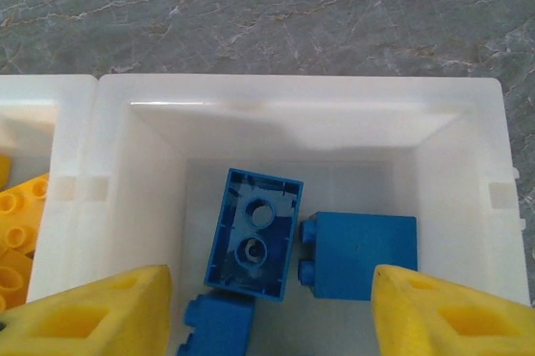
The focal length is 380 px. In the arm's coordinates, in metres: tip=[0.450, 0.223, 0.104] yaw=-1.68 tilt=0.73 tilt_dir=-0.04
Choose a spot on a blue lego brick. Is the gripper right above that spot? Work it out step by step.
Blue lego brick: pixel (259, 210)
Spot straight below the gripper: (281, 270)
Gap right in the picture ≈ -0.009 m
Gap up in the picture ≈ 0.024 m
Picture right, in the arm's axes = (cos(yaw), sin(yaw)) = (cos(-1.68), sin(-1.68)) = (-0.109, -0.994)
Picture up, in the arm's axes = (-sin(yaw), cos(yaw)) = (0.994, -0.109)
Move = gap right × picture right + gap up × picture up = -0.009 × (-0.109, -0.994) + 0.024 × (0.994, -0.109) = (0.025, 0.006) m
New position = tip + move = (0.450, 0.223) + (0.025, 0.006) = (0.475, 0.229) m
Length of the move = √(0.025² + 0.006²) = 0.026 m
Lined up (within 0.02 m)? 0.026 ≥ 0.02, so no
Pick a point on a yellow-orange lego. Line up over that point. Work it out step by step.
Yellow-orange lego: pixel (5, 218)
Spot straight below the gripper: (281, 270)
Gap right in the picture ≈ -0.124 m
Gap up in the picture ≈ 0.022 m
Picture right, in the arm's axes = (cos(yaw), sin(yaw)) = (cos(-1.68), sin(-1.68)) = (-0.109, -0.994)
Picture up, in the arm's axes = (-sin(yaw), cos(yaw)) = (0.994, -0.109)
Move = gap right × picture right + gap up × picture up = -0.124 × (-0.109, -0.994) + 0.022 × (0.994, -0.109) = (0.035, 0.121) m
New position = tip + move = (0.450, 0.223) + (0.035, 0.121) = (0.485, 0.344) m
Length of the move = √(0.035² + 0.121²) = 0.126 m
Lined up before the move (within 0.02 m)? 0.126 ≥ 0.02, so no
